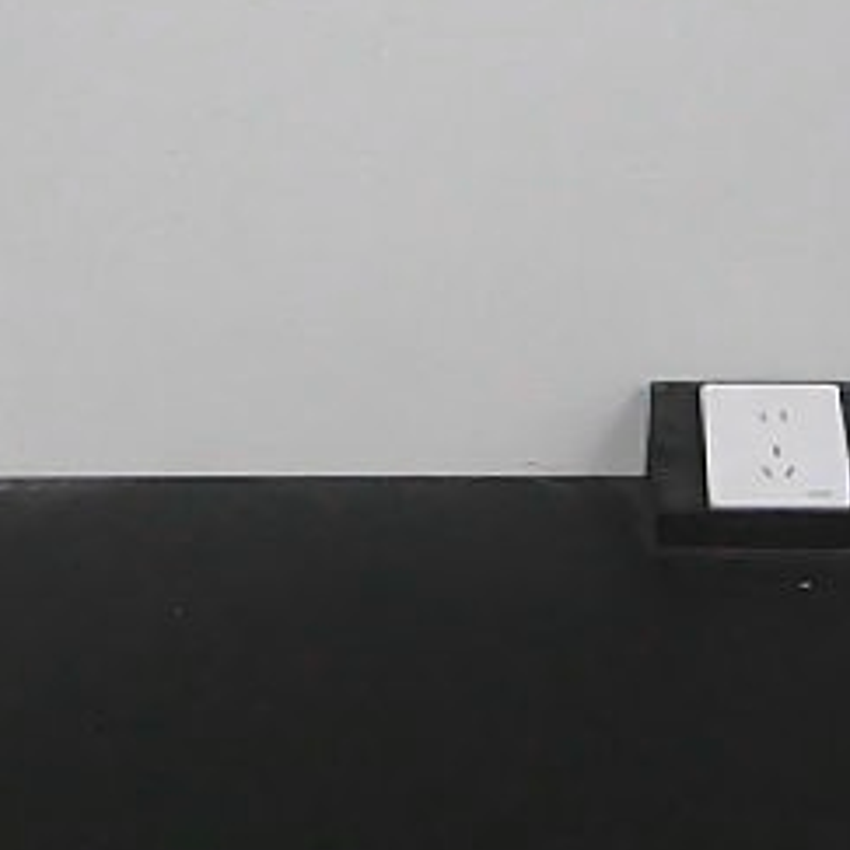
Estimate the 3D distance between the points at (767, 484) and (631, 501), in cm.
9.8
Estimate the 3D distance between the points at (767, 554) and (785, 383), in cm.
11.6
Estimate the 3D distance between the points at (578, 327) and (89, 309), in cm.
30.1
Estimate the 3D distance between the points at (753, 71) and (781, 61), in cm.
1.7
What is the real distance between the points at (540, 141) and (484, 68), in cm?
5.5
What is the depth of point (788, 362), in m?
1.071
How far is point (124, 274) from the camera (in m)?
1.040
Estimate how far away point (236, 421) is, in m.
1.090
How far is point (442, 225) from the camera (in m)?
1.038
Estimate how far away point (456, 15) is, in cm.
98.2
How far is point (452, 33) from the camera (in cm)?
98.6
